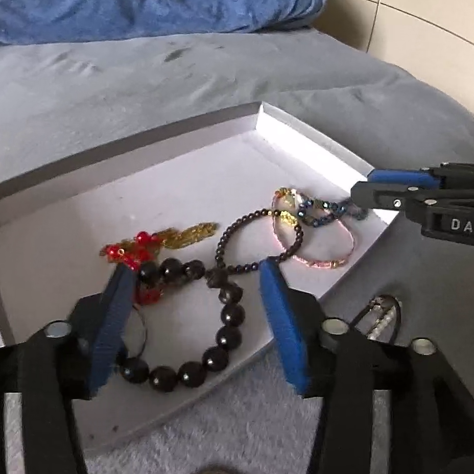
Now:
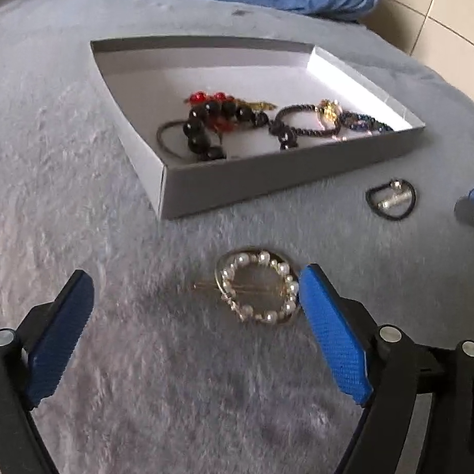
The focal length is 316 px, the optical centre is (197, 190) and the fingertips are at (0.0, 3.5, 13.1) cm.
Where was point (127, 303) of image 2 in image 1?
out of view
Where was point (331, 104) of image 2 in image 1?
[288, 195]
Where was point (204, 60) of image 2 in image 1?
[122, 167]
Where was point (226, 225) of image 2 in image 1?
[162, 450]
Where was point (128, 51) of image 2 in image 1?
[30, 188]
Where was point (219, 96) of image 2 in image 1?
[140, 246]
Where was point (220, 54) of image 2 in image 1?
[144, 153]
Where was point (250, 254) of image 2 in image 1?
out of view
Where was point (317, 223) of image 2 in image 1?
[272, 416]
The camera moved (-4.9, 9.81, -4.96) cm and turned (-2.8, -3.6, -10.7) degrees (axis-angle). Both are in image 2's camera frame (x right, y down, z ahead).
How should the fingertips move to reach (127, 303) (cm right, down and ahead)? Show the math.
Match in image 1: out of view, so can't triangulate
Depth by eye ≈ 13.0 cm
Right of the camera ≈ -3.1 cm
Down from the camera ≈ 4.9 cm
From the fingertips = (right, down, depth) − fingertips = (-3.1, 4.9, 13.0) − (0.0, 3.5, 13.1) = (-3.1, 1.4, -0.1) cm
Would the fingertips close on that exact spot? maybe
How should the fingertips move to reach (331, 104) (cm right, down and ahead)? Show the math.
Match in image 1: (288, 195)
Lens distortion: too large to triangulate
Depth by eye ≈ 30.5 cm
Right of the camera ≈ 14.2 cm
Down from the camera ≈ -9.1 cm
From the fingertips = (right, down, depth) − fingertips = (14.2, -9.1, 30.5) − (0.0, 3.5, 13.1) = (14.2, -12.6, 17.4) cm
Would the fingertips close on that exact spot? no
